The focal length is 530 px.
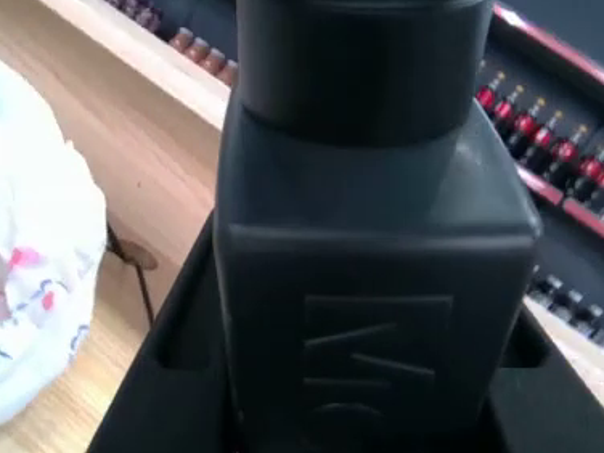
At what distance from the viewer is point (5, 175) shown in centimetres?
34.7

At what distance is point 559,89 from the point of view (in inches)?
73.40

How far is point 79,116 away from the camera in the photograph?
547mm

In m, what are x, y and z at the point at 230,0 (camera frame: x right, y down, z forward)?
(-0.270, -0.847, 1.970)

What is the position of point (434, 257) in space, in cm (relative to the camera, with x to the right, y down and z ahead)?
(1.4, 0.3, 5.7)

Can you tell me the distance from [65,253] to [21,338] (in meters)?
0.073

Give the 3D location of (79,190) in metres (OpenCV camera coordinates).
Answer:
(-0.150, -0.024, 0.351)

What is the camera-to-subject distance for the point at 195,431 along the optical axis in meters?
0.069

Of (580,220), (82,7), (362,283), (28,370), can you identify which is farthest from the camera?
(580,220)

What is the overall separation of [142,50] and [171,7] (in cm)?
178.6

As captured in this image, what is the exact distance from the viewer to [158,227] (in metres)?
0.539

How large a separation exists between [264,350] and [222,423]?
0.050ft

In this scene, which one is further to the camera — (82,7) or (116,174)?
(116,174)

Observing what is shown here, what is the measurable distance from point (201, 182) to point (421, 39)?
0.480 meters

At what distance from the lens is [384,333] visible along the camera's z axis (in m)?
0.063

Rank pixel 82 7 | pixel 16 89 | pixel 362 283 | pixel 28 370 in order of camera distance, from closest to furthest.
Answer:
pixel 362 283, pixel 28 370, pixel 16 89, pixel 82 7

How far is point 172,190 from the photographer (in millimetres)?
532

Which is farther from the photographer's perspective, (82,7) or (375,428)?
(82,7)

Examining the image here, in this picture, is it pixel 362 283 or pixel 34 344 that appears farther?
pixel 34 344

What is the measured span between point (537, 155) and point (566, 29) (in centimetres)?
45.6

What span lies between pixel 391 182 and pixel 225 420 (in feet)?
0.134

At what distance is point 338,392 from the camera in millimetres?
69

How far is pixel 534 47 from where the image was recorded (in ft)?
5.971
